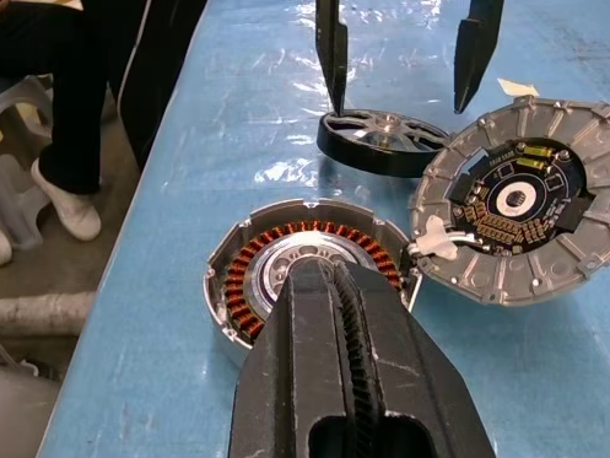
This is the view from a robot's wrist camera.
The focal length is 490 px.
> How far away from the viewer does the point at (7, 409) sit?
I'd estimate 33.1 centimetres.
> What's the 3D distance the point at (140, 402) to the point at (519, 26)?
They're about 47.4 centimetres apart.
> Range to the point at (33, 190)?
Its depth is about 130.7 centimetres.
> Is the point at (140, 402) at less than 42 centimetres from the camera? True or false?
True.
> For this image, determine the depth of the point at (189, 321).
Roughly 23.0 centimetres.
> Along the viewing direction, how far away is the point at (85, 408)?
Roughly 19.9 centimetres.
> Which is nearer to us in this shot, the point at (519, 26) or the point at (521, 364)?
That would be the point at (521, 364).
> How far off is the point at (521, 364) from the point at (189, 321)?
Estimated: 15.0 centimetres.
